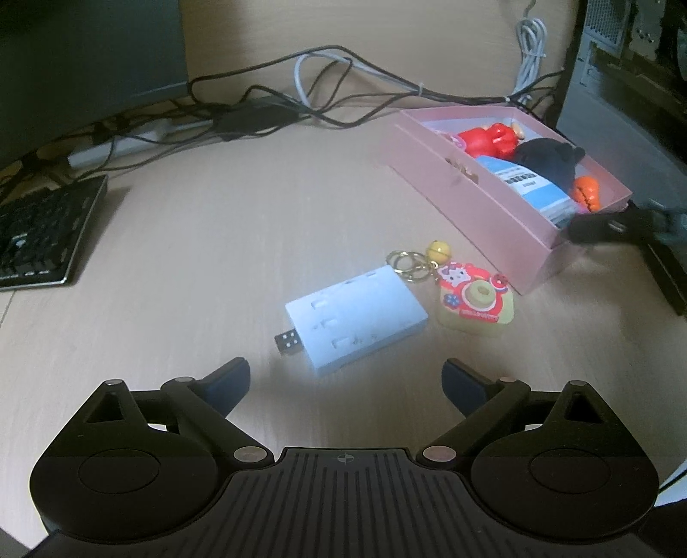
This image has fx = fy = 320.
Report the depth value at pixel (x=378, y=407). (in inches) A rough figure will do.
approx. 7 in
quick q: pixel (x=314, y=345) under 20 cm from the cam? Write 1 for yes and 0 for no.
1
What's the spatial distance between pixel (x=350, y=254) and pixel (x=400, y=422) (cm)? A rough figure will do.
approx. 13 cm
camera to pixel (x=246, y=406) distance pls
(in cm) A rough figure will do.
approx. 17 cm
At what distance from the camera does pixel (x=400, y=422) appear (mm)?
approx. 164 mm
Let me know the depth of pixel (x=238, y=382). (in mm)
approx. 120 mm
